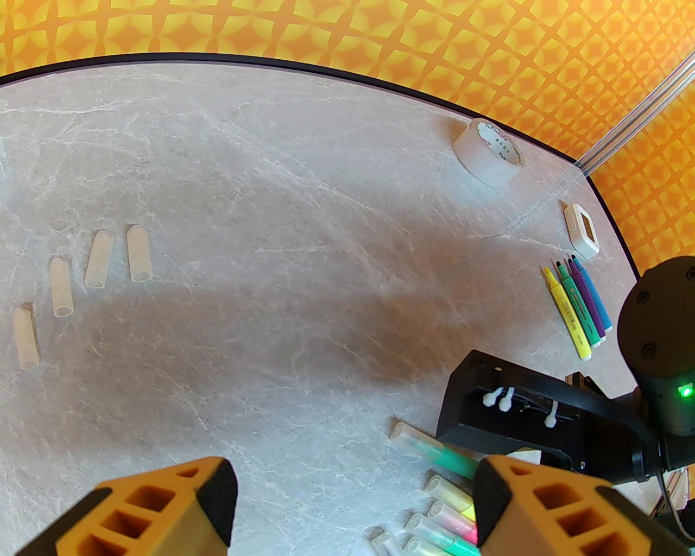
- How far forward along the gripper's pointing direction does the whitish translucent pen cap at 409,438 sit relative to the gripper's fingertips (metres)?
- 0.093 metres
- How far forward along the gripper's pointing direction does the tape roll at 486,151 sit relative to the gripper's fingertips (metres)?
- 0.353 metres
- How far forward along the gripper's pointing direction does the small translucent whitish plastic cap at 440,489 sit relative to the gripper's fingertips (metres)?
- 0.070 metres
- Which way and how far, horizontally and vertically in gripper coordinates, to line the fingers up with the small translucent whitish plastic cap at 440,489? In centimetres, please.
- right by 7.5 centimetres, then down by 14.1 centimetres
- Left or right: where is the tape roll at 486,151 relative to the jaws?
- right
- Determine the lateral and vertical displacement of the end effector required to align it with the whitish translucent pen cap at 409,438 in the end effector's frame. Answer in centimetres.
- right by 5.1 centimetres, then down by 10.6 centimetres
